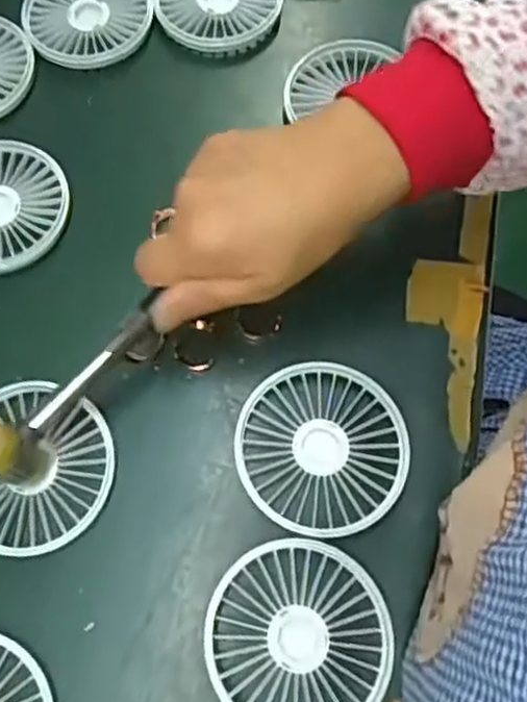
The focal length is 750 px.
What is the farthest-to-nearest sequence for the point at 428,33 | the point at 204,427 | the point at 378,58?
1. the point at 378,58
2. the point at 204,427
3. the point at 428,33

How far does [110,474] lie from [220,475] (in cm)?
5.8

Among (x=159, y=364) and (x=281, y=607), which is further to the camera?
(x=159, y=364)

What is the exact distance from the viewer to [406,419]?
410 mm

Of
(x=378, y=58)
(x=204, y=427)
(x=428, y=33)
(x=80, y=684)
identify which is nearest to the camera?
(x=428, y=33)

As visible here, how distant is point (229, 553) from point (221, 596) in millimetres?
22

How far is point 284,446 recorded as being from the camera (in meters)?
0.405

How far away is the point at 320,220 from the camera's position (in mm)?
341

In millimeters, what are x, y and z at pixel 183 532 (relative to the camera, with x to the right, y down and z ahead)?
(-42, 94, 395)

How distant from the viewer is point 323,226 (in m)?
0.343

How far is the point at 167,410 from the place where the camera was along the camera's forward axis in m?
0.414

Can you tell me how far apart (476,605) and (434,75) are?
23.0 cm

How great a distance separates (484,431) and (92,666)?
9.77 inches

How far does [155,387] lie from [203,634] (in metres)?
0.127

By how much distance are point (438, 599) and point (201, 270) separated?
6.87 inches

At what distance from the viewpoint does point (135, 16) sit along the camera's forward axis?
1.570 ft

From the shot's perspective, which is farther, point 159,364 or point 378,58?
point 378,58

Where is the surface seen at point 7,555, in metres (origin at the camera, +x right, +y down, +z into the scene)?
(-0.129, 0.103, 0.380)

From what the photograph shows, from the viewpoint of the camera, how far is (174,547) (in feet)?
1.292

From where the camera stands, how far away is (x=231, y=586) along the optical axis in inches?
14.83

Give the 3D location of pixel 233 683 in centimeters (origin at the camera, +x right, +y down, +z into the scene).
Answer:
(-1.5, 15.6, 36.7)

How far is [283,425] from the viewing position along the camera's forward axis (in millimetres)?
409
